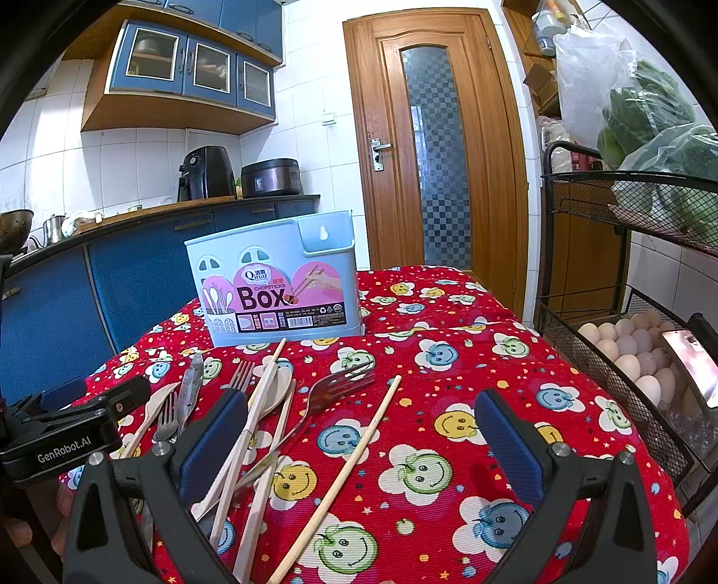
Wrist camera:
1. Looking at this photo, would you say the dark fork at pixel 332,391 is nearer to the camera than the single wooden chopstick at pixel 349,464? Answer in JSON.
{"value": false}
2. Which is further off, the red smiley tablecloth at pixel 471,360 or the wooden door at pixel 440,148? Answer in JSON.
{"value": "wooden door"}
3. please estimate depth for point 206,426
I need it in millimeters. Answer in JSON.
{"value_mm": 76}
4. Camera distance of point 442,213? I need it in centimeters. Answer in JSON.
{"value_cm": 130.5}
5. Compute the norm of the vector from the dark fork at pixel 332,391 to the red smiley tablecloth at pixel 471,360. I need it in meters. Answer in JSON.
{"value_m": 0.120}
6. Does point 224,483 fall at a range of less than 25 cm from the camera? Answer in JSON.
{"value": true}
